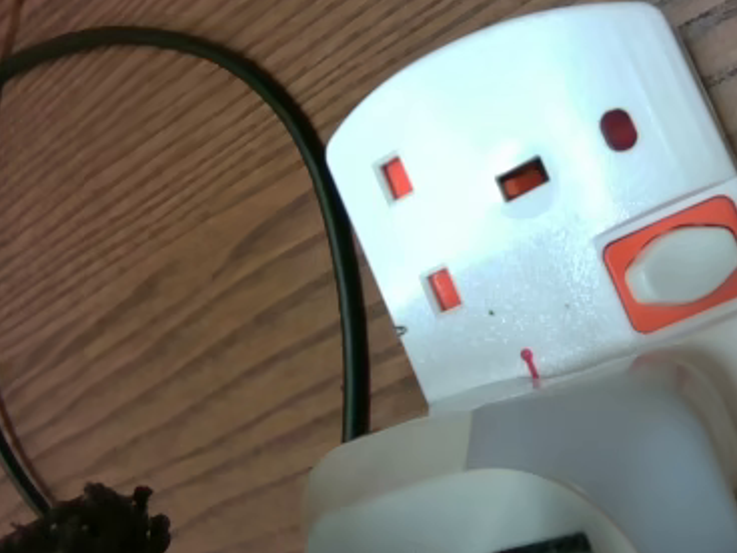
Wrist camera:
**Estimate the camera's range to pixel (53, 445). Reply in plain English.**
9.4 inches from the camera.

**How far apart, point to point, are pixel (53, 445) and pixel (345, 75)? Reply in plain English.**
About 6.7 inches, straight-line.

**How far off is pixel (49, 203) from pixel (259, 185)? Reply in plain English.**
Best guess: 3.5 inches.

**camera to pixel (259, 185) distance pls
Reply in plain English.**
Its depth is about 6.8 inches.

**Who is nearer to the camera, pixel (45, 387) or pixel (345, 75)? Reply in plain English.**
pixel (345, 75)

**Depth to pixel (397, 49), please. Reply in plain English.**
It's roughly 5.7 inches from the lens.

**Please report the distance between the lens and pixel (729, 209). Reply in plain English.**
Looks like 3.7 inches.

